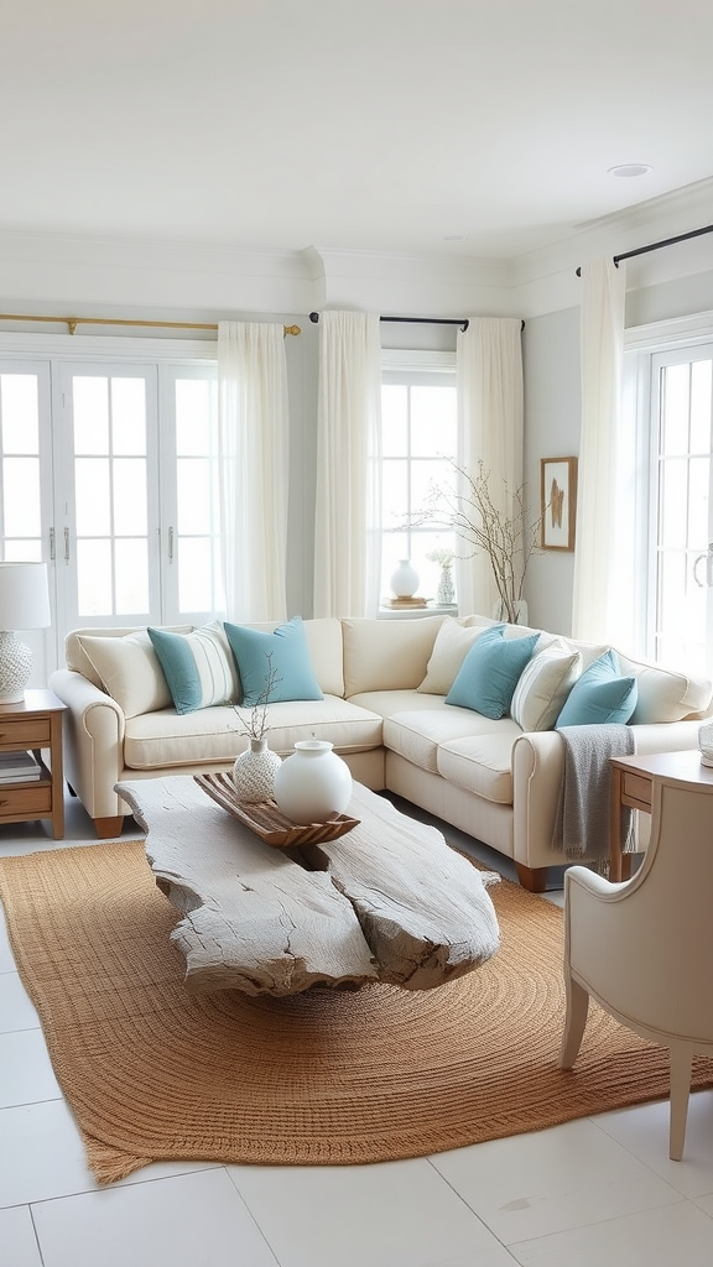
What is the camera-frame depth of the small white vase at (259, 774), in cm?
386.9
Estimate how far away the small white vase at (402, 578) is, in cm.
699.2
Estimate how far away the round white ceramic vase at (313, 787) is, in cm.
355.3
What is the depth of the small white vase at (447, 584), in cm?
713.3
